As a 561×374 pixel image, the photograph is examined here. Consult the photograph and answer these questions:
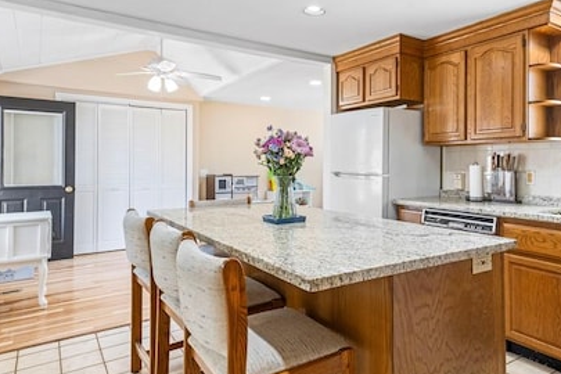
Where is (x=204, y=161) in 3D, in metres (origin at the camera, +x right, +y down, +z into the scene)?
(-1.18, -0.43, 6.78)

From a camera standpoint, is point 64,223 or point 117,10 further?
point 64,223

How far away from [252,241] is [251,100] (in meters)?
5.40

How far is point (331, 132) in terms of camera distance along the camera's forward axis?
3894 mm

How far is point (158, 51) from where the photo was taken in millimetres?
6046

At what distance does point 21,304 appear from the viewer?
394 cm

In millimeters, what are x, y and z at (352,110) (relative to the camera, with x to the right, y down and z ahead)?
(722, -759, 3897)

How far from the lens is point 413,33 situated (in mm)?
3173

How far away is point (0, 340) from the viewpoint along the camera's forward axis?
3.17 metres

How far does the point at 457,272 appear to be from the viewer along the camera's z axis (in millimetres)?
1413

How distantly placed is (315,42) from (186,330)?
107 inches

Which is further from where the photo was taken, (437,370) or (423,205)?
(423,205)

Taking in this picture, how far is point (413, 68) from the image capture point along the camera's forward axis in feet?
11.0

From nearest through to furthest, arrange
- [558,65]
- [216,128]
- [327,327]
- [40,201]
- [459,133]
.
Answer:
[327,327]
[558,65]
[459,133]
[40,201]
[216,128]

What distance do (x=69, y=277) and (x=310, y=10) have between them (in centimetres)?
379

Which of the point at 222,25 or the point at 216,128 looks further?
the point at 216,128

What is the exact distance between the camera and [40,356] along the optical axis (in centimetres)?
288

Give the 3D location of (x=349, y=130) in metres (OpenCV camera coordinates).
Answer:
(0.65, -0.52, 3.64)

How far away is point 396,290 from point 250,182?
18.6ft

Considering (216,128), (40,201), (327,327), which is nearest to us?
(327,327)

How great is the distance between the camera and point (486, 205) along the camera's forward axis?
8.98 ft

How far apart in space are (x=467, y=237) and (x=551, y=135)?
1.77 m

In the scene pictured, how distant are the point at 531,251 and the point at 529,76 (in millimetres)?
1203
